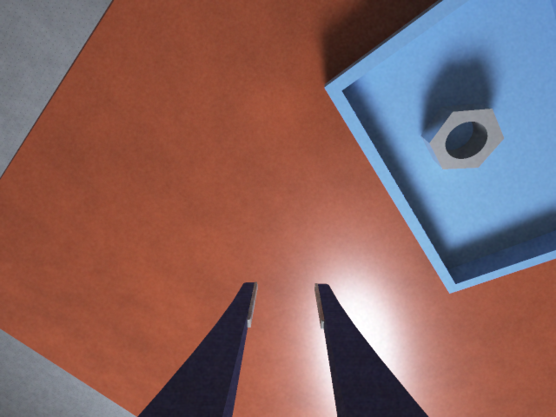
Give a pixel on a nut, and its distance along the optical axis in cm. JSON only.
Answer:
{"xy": [475, 145], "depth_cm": 16.0}

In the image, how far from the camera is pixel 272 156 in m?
0.195

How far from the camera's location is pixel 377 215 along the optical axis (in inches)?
8.04

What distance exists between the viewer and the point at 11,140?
1.017 m

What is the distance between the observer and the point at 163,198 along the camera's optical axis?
22.5 cm

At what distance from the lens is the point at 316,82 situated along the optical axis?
0.168 metres

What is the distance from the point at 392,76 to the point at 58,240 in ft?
1.024

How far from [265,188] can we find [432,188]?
0.373ft

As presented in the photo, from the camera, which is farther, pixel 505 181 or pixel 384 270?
pixel 384 270

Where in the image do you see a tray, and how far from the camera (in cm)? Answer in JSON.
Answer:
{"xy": [464, 69], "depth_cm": 15.2}

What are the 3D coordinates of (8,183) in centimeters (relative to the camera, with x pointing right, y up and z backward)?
(-23.3, 2.1, -24.2)

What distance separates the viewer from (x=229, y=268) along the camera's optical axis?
25.1 cm

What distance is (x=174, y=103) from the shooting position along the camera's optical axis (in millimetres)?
187

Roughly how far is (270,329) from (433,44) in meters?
0.264

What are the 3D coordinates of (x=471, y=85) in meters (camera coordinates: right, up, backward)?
(0.107, 0.068, -0.154)

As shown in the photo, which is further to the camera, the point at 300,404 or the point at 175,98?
the point at 300,404

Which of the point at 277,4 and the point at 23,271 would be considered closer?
the point at 277,4

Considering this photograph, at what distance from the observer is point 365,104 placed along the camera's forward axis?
0.167m

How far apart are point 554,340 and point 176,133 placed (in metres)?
0.348
